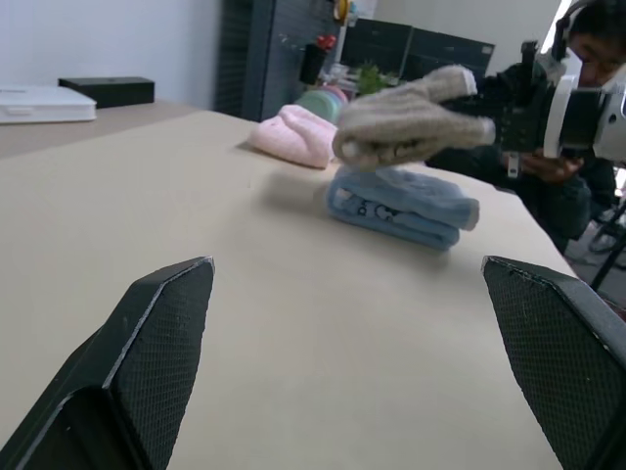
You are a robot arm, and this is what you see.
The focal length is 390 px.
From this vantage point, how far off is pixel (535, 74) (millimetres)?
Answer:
About 305 mm.
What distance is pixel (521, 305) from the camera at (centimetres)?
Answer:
About 8.2 cm from the camera.
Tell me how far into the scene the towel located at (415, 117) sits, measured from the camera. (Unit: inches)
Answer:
12.6 in or so.
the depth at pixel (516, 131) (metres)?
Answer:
Pixel (516, 131) sits about 0.313 m away.
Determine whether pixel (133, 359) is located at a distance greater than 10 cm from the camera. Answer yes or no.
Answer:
no
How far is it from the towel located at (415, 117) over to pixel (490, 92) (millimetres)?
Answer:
I get 66 mm.
